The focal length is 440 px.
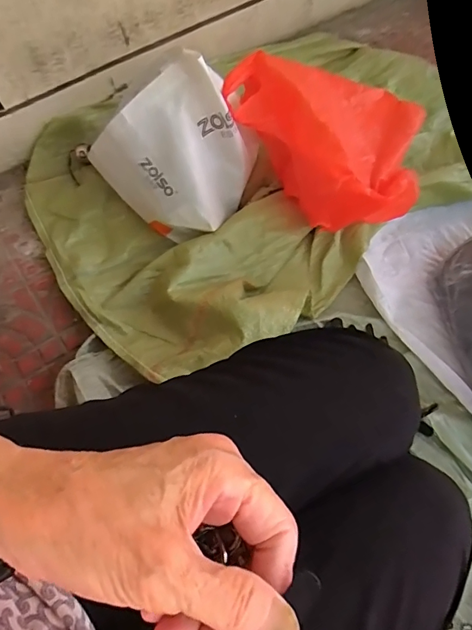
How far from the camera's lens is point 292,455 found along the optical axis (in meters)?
0.294

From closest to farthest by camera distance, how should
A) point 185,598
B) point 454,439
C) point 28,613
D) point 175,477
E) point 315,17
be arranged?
point 185,598
point 175,477
point 28,613
point 454,439
point 315,17

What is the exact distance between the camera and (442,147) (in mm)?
878

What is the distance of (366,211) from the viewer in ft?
2.313

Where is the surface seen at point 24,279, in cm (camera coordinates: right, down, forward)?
(-38.1, -6.3, 78.9)

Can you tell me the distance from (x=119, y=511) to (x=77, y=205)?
781mm

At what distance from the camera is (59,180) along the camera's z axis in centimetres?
85.8

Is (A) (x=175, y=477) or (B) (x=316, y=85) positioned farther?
(B) (x=316, y=85)

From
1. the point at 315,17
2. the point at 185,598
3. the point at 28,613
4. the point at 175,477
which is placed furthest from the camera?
the point at 315,17

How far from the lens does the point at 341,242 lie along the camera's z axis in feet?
2.599

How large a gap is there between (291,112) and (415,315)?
405 mm

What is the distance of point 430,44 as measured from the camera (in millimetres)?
1058

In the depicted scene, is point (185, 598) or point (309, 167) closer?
point (185, 598)

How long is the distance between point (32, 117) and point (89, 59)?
0.151 metres

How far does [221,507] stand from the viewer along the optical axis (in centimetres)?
18.4

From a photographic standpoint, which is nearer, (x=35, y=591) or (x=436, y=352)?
(x=35, y=591)

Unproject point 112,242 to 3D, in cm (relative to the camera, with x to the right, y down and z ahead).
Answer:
(-23.2, -13.5, 81.8)

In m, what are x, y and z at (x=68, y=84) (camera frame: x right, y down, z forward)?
(-0.311, -0.430, 0.814)

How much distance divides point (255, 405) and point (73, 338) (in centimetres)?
53.3

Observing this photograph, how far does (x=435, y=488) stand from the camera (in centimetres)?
29.6

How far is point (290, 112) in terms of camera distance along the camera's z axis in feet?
2.381

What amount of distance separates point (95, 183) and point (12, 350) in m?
0.357
